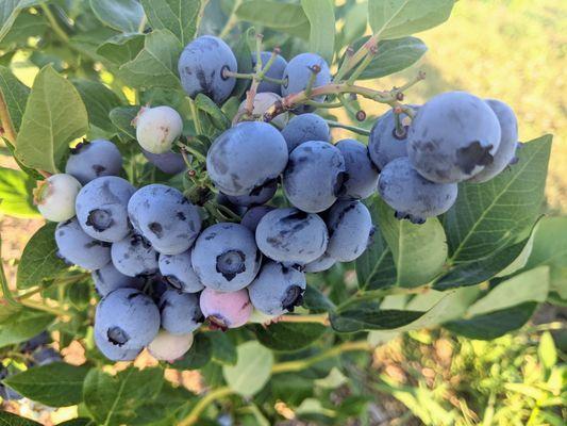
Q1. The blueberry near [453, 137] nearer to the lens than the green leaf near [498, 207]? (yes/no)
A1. Yes

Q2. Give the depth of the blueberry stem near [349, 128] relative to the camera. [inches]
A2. Around 6.9 inches

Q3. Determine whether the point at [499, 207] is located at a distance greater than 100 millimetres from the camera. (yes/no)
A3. Yes

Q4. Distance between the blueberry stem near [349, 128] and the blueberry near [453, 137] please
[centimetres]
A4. Around 3.9 centimetres

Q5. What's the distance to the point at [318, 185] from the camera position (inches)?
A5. Around 6.0 inches

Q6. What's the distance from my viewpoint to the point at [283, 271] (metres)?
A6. Around 0.169 metres

